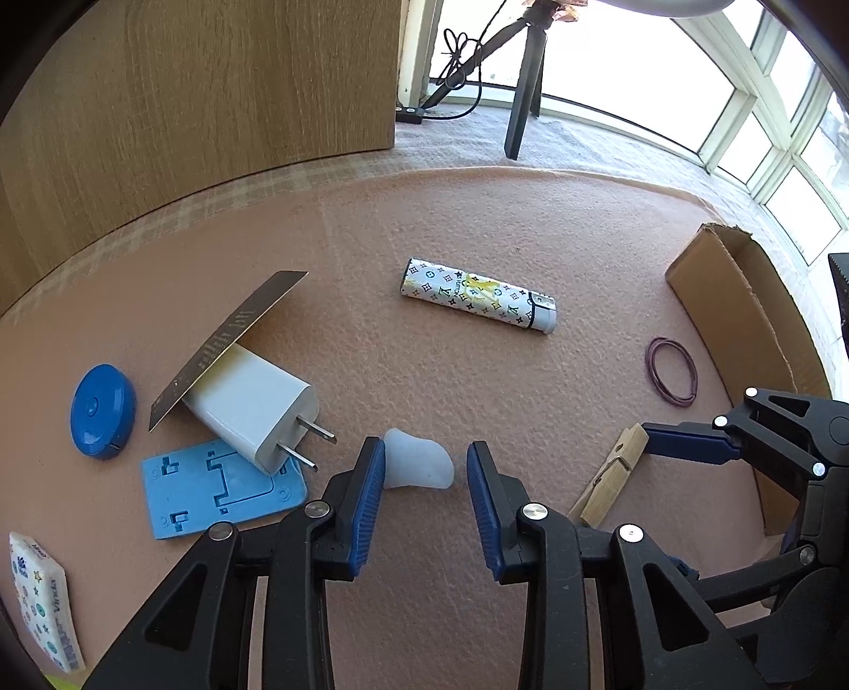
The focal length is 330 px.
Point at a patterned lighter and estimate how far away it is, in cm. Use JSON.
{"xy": [473, 293], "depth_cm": 15.6}
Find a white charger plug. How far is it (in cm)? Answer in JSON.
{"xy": [260, 408], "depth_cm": 10.1}
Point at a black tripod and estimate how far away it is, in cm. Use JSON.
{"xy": [531, 89], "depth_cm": 21.8}
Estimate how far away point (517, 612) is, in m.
0.10
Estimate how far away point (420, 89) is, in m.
0.27
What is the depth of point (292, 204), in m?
0.19
